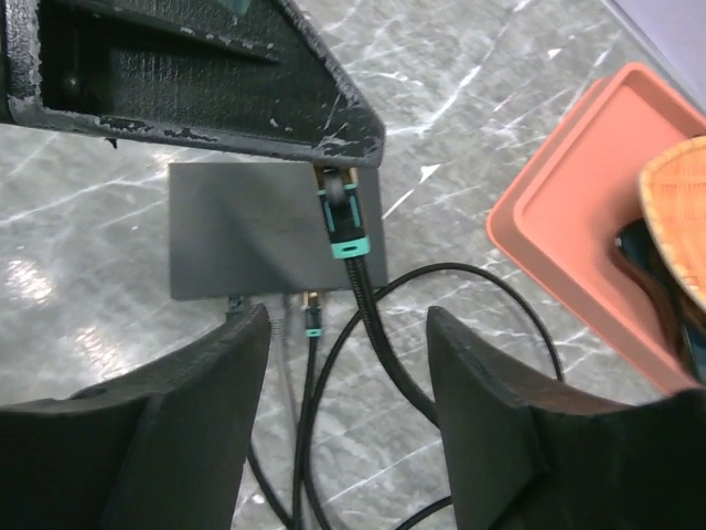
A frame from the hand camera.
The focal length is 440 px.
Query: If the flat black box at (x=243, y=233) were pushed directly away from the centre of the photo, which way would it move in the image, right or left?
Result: Left
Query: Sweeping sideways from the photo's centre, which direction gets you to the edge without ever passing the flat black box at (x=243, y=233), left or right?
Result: Right
